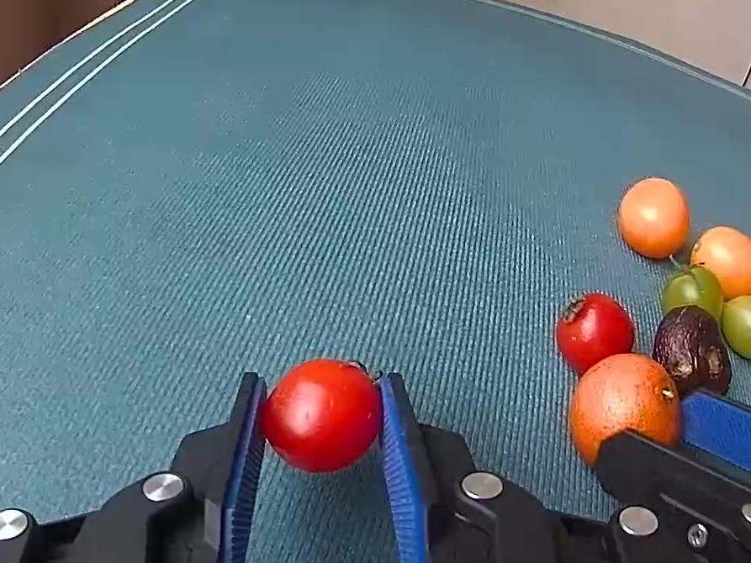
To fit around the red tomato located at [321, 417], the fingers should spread 1.1 inches.
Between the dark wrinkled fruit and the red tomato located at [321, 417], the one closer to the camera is the red tomato.
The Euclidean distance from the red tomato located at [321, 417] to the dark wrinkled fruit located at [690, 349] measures 5.4 inches.
